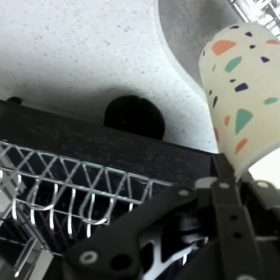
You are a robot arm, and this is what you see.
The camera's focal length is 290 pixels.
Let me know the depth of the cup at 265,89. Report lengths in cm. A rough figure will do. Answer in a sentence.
In camera coordinates, the cup at 265,89 has a depth of 14 cm.
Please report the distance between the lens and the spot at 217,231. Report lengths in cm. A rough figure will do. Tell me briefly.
The scene depth at the spot at 217,231 is 9 cm.
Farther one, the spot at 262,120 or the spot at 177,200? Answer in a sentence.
Out of the spot at 262,120 and the spot at 177,200, the one further from the camera is the spot at 262,120.
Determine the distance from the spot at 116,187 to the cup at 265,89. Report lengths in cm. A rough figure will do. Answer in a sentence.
The Euclidean distance from the spot at 116,187 to the cup at 265,89 measures 23 cm.
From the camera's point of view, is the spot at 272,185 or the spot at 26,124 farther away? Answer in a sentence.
Given the spot at 26,124 and the spot at 272,185, the farther one from the lens is the spot at 26,124.
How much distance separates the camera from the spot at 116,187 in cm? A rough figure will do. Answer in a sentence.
The distance from the camera to the spot at 116,187 comes out to 34 cm.
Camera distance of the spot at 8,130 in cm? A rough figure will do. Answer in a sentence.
The z-distance from the camera to the spot at 8,130 is 37 cm.
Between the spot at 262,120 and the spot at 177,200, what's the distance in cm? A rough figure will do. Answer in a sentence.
Between the spot at 262,120 and the spot at 177,200, the distance is 6 cm.
